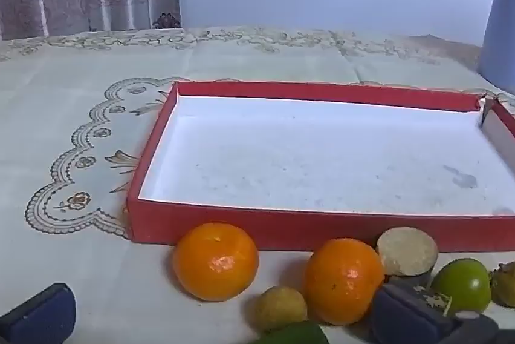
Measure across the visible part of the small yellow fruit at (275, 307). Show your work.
Actual size: about 2.7 cm
Edge pixels: (252, 314), (304, 299)
Size in the image = sqrt((304 - 252)^2 + (314 - 299)^2) = 54 px
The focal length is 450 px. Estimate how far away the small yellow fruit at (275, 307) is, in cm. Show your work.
Distance = focal length * actual size / size in the image = 450 * 2.7 / 54 = 22.5 cm
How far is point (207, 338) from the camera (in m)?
0.220
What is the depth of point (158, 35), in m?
0.679
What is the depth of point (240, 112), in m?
0.426
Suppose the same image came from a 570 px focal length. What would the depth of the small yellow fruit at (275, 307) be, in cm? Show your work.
Distance = focal length * actual size / size in the image = 570 * 2.7 / 54 = 28.5 cm
